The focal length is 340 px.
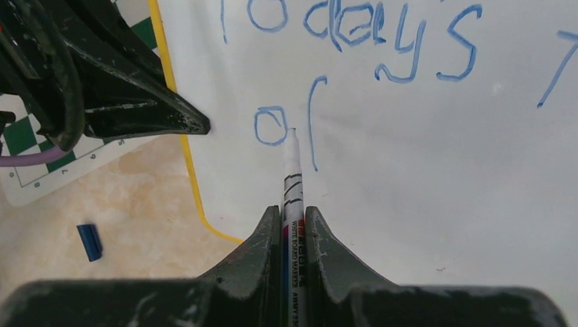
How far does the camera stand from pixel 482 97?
0.524 ft

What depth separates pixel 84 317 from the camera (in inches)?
1.27

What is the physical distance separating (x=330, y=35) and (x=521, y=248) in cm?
18.6

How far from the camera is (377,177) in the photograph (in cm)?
21.7

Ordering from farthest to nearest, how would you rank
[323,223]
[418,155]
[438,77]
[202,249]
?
[202,249] → [418,155] → [438,77] → [323,223]

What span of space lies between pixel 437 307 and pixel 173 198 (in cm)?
36.0

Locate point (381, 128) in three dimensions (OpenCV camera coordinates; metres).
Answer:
(0.053, -0.020, 0.192)

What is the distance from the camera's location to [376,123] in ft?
0.624

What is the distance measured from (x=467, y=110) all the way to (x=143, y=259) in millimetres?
341

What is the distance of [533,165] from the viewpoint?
173mm

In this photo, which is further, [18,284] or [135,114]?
[18,284]

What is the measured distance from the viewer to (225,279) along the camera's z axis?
0.224 ft

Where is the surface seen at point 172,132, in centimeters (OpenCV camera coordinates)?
(-8.0, -2.2, 23.9)

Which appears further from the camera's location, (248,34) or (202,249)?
(202,249)

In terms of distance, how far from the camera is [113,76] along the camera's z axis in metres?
0.215

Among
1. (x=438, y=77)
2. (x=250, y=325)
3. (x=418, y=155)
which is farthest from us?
(x=418, y=155)

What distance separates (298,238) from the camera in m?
0.112

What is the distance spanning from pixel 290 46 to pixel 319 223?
10.2cm

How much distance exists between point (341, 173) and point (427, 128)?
0.215 ft

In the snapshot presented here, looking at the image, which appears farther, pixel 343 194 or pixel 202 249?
pixel 202 249

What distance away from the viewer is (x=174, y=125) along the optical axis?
233 mm

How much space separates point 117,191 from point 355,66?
1.018ft

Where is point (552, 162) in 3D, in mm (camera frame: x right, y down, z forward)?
(138, 0, 169)
